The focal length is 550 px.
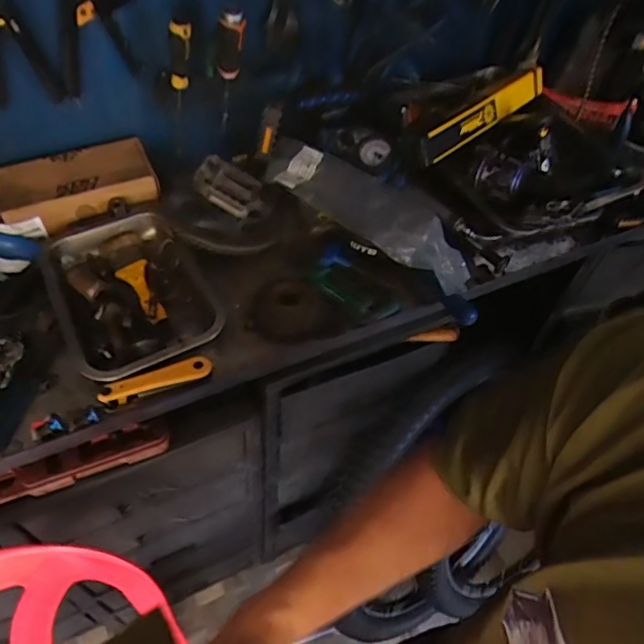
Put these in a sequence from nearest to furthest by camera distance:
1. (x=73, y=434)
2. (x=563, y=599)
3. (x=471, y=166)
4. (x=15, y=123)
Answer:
(x=563, y=599), (x=73, y=434), (x=15, y=123), (x=471, y=166)

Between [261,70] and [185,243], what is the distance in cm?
27.7

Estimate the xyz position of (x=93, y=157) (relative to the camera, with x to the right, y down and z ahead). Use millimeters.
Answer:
(-331, -238, 794)

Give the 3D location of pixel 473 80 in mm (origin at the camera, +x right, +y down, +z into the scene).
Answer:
(293, -469, 1065)

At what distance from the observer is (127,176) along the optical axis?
79.4 cm

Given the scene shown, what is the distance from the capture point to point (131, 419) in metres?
0.659

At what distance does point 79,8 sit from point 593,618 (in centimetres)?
79.2

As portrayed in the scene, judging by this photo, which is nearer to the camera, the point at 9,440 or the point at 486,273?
the point at 9,440

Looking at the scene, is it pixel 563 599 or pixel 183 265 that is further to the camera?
pixel 183 265

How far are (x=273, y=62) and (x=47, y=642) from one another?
0.848 metres

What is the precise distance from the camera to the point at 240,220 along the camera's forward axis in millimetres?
809

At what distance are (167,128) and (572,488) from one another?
77.3 centimetres

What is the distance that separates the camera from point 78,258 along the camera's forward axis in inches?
31.61

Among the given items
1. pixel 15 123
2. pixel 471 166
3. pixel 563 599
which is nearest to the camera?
pixel 563 599

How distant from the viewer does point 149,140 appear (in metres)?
0.841

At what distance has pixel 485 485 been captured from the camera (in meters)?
0.386

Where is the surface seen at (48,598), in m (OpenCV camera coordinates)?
(-0.333, 0.337, 0.669)

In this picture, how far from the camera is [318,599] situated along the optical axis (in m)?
0.390

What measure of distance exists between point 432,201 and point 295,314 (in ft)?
0.845

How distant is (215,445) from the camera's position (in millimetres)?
792

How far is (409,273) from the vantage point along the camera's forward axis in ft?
2.461

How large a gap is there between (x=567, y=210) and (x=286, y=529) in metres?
0.841

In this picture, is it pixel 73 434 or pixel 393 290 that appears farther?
pixel 393 290
